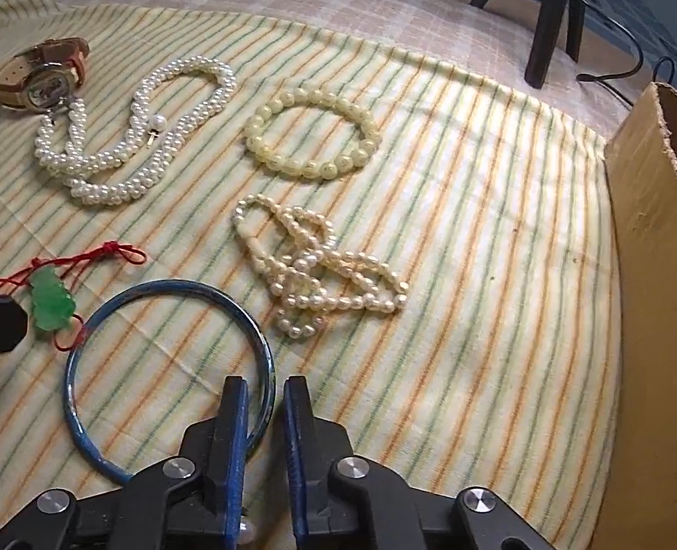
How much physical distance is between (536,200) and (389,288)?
95mm

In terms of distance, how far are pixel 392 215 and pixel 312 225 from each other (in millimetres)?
32

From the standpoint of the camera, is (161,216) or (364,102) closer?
(161,216)

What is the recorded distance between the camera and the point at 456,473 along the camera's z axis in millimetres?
114

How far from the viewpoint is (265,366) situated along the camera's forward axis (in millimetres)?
123

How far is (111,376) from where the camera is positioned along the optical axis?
11.3 centimetres

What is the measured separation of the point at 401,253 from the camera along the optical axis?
0.494 ft

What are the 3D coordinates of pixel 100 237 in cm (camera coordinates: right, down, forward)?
(-9.1, -1.5, 13.8)

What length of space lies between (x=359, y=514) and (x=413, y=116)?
17.8 centimetres

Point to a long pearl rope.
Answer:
(107, 160)

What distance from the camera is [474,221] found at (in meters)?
0.165

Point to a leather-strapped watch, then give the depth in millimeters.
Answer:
(42, 74), 159 millimeters

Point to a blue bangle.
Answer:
(115,327)

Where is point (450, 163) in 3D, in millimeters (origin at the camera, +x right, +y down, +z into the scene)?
(53, -51, 180)

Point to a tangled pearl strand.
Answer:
[315,274]

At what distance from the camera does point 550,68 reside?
0.269 metres

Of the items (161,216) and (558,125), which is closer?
(161,216)

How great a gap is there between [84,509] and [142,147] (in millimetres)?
155

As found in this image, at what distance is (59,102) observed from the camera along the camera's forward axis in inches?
6.81

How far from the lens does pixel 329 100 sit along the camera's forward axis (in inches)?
7.42

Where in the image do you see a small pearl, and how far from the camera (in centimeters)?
(249,534), 9.7 centimeters

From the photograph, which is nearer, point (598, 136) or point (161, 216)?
point (161, 216)

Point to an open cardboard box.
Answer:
(674, 307)
